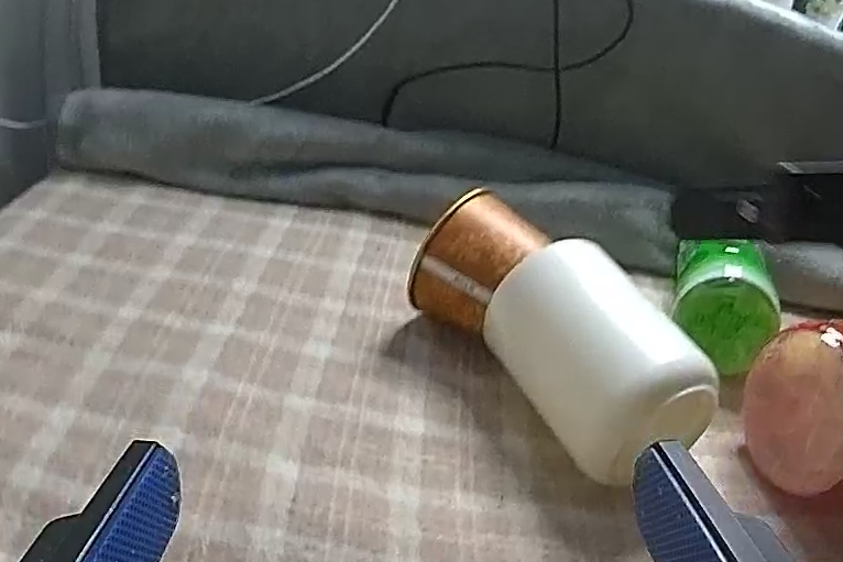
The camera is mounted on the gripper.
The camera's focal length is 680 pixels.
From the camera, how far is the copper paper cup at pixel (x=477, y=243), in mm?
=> It's about 323 millimetres away.
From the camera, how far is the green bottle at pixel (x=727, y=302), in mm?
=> It's about 343 millimetres away.
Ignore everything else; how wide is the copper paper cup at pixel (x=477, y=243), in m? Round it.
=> It's about 0.04 metres across.
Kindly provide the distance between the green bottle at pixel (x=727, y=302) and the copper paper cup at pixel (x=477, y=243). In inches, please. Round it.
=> Roughly 6 inches.
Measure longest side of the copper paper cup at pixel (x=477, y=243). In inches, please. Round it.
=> 3 inches, roughly.
